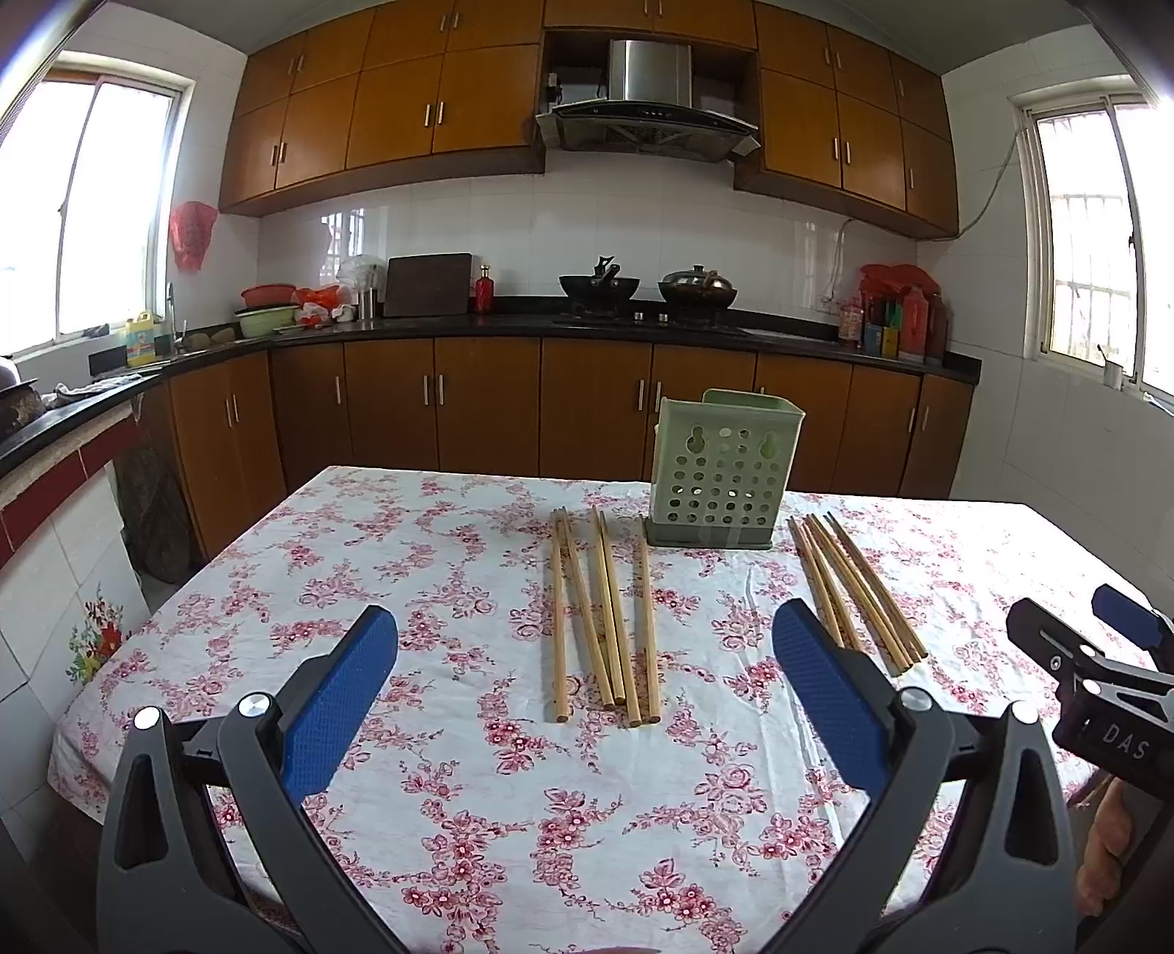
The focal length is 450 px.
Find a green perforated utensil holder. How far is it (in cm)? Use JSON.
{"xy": [723, 455], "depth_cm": 38.9}
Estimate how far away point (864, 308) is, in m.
1.81
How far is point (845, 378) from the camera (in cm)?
148.4
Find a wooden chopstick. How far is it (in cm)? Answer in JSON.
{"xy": [564, 525], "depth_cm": 45.4}
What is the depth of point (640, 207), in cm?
177.8
